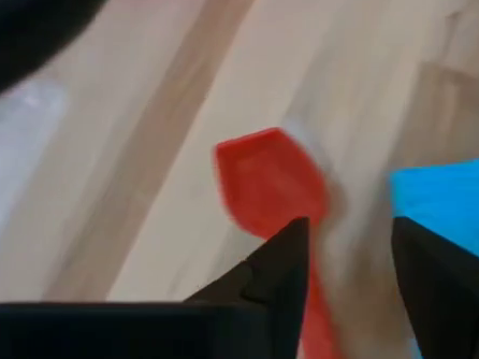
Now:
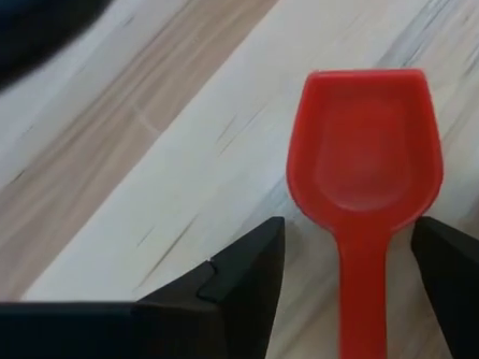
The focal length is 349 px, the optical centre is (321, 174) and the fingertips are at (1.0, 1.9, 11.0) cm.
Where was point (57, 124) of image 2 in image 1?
[85, 215]
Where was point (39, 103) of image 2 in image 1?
[70, 205]
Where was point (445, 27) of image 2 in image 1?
[331, 72]
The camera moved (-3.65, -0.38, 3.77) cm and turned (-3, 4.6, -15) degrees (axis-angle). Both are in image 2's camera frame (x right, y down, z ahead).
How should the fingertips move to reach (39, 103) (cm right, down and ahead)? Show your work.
Same point in image 1: (70, 205)
Lens distortion: small, but the shift is too small to rely on once the turn is undone
Estimated depth ≈ 11.9 cm
Right of the camera ≈ -9.8 cm
Down from the camera ≈ -2.4 cm
From the fingertips = (right, down, depth) − fingertips = (-9.8, -2.4, 11.9) − (1.0, 1.9, 11.0) = (-10.8, -4.3, 0.9) cm
If I closed now, would that point be between the fingertips? no
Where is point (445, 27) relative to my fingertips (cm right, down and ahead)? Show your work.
Same point in image 1: (331, 72)
Lens distortion: small
Corrected for the turn = (331, 72) rotated by (3, -4.6, 15) degrees = (332, 55)
Shift in x = 332 − 445 = -113 px
Pixels from centre = 332 − 321 = 11 px
Depth = (focal length × move right − pixels from centre × move ahead) ÷ shift = (349 × (-3.65) − 11 × 3.77) ÷ (-113) = (-1273.85 − 41.47) ÷ (-113) = -1315.32 ÷ (-113) = 11.6 cm
Right of the camera = (x − centre x) × depth ÷ focal length = (445 − 321) × 11.6 ÷ 349 = 4.1 cm
Down from the camera = (y − centre y) × depth ÷ focal length = (27 − 174) × 11.6 ÷ 349 = -4.9 cm
From the fingertips = (right, down, depth) − fingertips = (4.1, -4.9, 11.6) − (1.0, 1.9, 11.0) = (3.1, -6.8, 0.6) cm
If I closed now, would that point be between the fingertips? no
